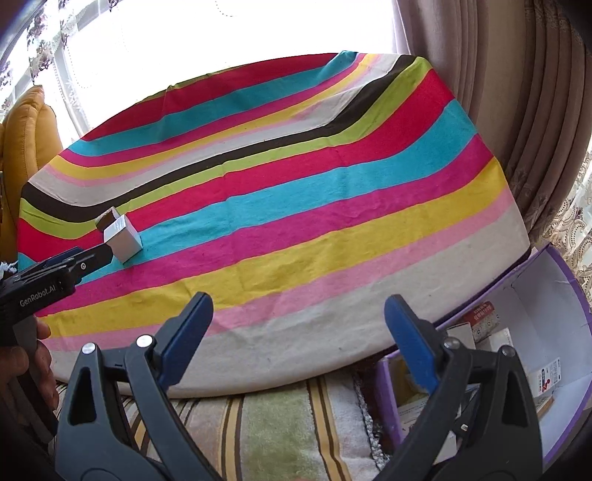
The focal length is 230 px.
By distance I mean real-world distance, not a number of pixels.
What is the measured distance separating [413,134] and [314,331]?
1.061 ft

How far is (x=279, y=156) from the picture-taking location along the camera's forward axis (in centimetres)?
35.6

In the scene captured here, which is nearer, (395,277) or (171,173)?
(395,277)

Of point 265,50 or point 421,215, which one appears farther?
point 265,50

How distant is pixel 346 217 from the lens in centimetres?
24.7

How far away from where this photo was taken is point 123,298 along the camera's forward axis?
202 millimetres

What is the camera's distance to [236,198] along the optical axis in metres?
0.291

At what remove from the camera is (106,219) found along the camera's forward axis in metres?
0.280

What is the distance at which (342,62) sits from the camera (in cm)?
46.4

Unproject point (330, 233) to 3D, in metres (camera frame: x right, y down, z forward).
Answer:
(0.032, 0.003, 0.234)

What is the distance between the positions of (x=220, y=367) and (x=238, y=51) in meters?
0.655

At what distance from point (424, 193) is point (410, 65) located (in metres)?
0.249

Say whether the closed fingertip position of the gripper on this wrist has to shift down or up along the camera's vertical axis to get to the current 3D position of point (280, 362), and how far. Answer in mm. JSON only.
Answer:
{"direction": "down", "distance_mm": 65}

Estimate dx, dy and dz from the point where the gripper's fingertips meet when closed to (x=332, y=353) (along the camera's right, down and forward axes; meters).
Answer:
(0.024, 0.057, 0.026)

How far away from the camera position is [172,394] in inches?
5.36

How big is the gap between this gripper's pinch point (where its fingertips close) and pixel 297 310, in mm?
62

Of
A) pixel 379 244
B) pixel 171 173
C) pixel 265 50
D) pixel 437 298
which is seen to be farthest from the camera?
pixel 265 50

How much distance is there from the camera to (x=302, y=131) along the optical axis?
1.357 ft

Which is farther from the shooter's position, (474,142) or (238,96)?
(238,96)

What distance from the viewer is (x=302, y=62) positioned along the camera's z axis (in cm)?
48.2

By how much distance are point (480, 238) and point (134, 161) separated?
685 millimetres

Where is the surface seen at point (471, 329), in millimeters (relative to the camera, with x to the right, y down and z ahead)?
(213, 123, 202)

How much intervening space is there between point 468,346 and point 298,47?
0.709m

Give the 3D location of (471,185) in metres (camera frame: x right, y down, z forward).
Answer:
(0.243, -0.064, 0.249)

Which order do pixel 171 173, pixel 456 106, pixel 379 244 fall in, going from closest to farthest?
1. pixel 379 244
2. pixel 456 106
3. pixel 171 173

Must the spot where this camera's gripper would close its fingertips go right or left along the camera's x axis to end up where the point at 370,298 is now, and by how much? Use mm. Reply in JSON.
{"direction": "right", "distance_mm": 59}

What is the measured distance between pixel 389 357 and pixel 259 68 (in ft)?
2.069
